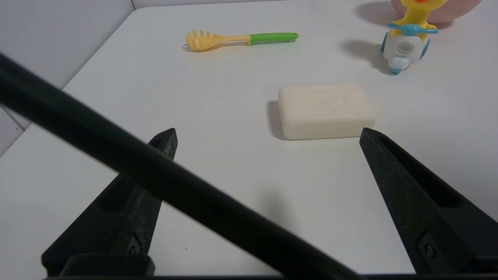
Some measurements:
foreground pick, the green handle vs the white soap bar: The white soap bar.
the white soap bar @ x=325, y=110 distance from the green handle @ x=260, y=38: 20.7 cm.
